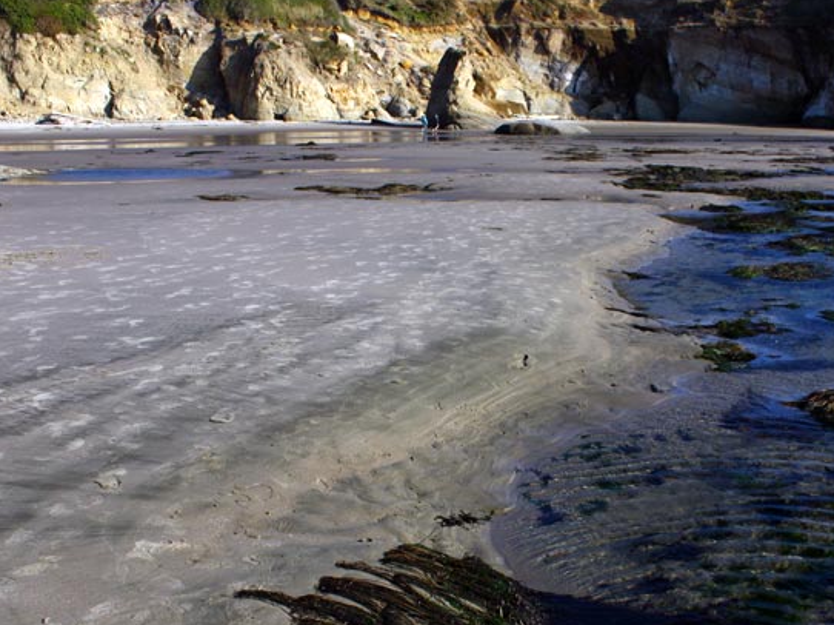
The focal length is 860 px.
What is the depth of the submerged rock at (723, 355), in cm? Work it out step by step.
Edge pixels: (699, 346), (756, 358)
Physical span ≈ 36.9 cm
Apparent span = √((756 - 699)² + (358 - 346)²) = 58 px
Depth = focal length × physical span / apparent span = 860 × 36.9 / 58 = 547.1 cm
